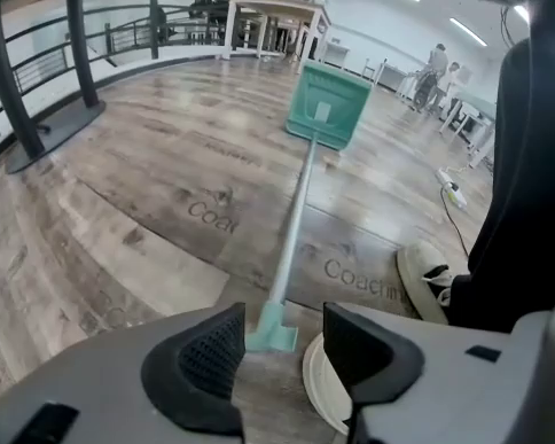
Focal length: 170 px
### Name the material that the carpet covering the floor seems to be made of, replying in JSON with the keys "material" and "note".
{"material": null, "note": "The floor isn't carpeted; it has wood-look planks."}

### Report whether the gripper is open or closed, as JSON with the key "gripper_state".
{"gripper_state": "open"}

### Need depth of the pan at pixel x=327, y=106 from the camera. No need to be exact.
51 cm

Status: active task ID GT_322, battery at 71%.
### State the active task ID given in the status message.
The active task ID is GT_322.

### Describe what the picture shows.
A gripper's two dark fingers are near the handle of a long-handled green dustpan on a wood-look floor, with a person's leg and shoe on the right and tables and people in the background.

